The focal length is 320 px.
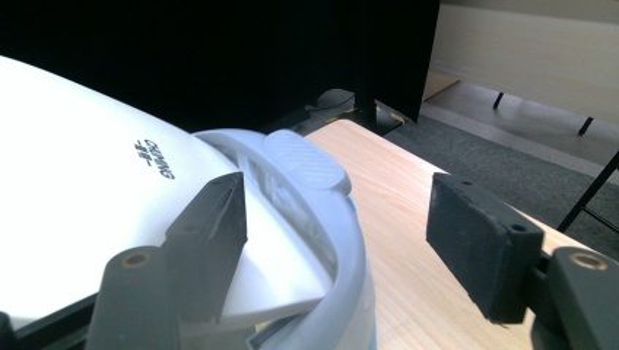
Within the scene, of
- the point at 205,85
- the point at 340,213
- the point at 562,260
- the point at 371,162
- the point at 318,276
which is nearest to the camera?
the point at 562,260

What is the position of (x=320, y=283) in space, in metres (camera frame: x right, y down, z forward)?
(0.005, 0.042, 0.122)

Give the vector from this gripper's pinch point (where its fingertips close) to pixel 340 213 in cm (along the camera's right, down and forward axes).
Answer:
(0.6, 1.0, 3.6)

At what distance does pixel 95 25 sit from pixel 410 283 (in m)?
1.13

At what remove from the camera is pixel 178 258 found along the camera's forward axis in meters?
0.07

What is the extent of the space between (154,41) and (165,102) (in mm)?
228

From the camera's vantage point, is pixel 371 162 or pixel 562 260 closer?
pixel 562 260

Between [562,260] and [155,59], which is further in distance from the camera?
[155,59]

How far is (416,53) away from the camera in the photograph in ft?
4.36

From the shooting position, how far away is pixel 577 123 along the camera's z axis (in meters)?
1.62

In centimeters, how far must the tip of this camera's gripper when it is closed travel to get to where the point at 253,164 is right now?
9.3

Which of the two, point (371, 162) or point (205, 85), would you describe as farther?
point (205, 85)

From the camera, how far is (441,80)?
2022 millimetres

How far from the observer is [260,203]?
14.9 centimetres

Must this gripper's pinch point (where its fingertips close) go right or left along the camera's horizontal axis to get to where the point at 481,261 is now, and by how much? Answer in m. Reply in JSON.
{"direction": "right", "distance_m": 0.033}

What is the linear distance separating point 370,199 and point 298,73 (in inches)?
46.90

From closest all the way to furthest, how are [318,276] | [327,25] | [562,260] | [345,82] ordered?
[562,260], [318,276], [327,25], [345,82]

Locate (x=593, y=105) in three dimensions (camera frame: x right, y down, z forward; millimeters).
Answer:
(1108, -272, 1222)

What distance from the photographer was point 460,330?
33.5 cm

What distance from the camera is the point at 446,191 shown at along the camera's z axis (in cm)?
9.2

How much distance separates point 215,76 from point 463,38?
3.760 feet

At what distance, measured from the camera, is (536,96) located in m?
1.36

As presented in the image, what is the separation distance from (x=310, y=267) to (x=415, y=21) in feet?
4.49

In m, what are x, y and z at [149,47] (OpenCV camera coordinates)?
(-0.545, -0.442, 1.083)

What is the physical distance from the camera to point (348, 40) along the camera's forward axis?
163.6 centimetres

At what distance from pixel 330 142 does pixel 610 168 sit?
838mm

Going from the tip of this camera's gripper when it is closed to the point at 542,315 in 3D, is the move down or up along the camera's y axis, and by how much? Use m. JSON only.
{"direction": "down", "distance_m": 0.021}
